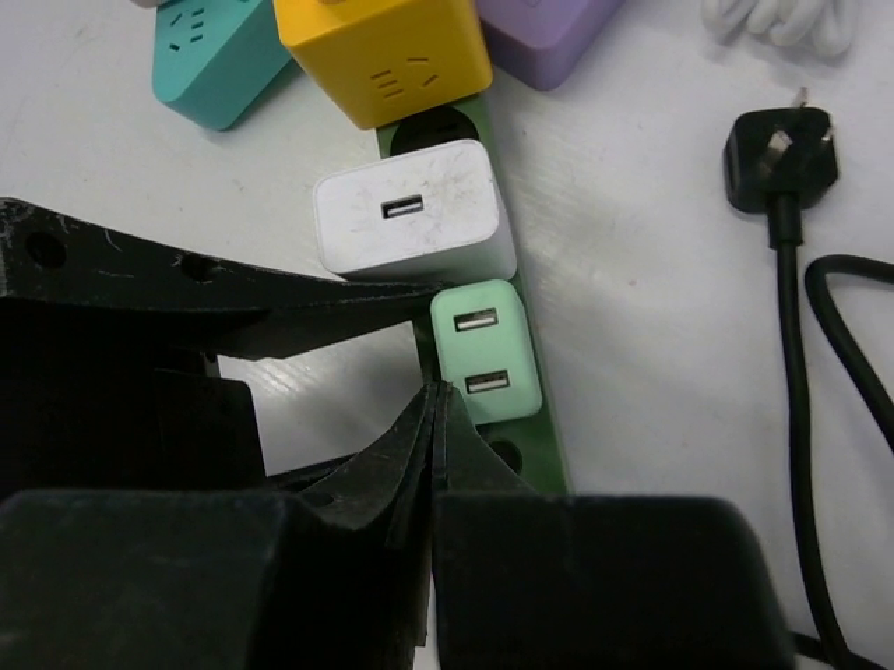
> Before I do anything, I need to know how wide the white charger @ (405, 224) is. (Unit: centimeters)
The white charger @ (405, 224) is roughly 3.7 cm across.
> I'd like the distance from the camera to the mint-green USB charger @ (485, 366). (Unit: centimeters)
The camera is separated from the mint-green USB charger @ (485, 366) by 15.8 cm.
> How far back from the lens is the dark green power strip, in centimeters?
The picture puts the dark green power strip at a depth of 20.0 cm.
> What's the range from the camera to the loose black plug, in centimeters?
The loose black plug is at a depth of 19.9 cm.
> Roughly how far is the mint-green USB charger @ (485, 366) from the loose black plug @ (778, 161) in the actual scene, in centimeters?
Measured point to point, the mint-green USB charger @ (485, 366) and the loose black plug are 13.7 cm apart.
